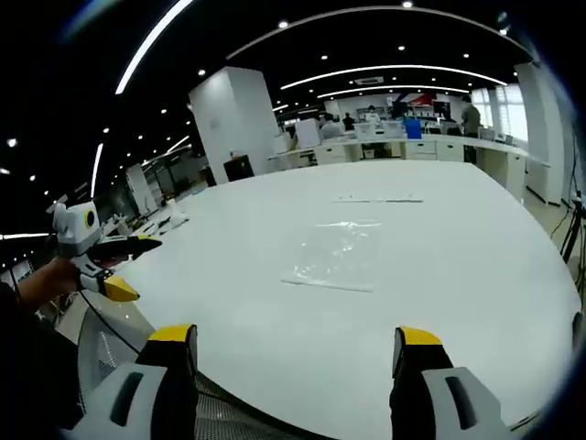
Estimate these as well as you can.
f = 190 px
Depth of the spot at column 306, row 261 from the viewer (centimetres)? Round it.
roughly 39 centimetres
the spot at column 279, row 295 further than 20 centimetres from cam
yes
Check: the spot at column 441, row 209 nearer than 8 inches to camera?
no
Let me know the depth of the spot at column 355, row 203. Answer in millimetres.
roughly 565 millimetres
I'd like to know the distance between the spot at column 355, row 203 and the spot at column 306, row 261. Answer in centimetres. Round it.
roughly 28 centimetres
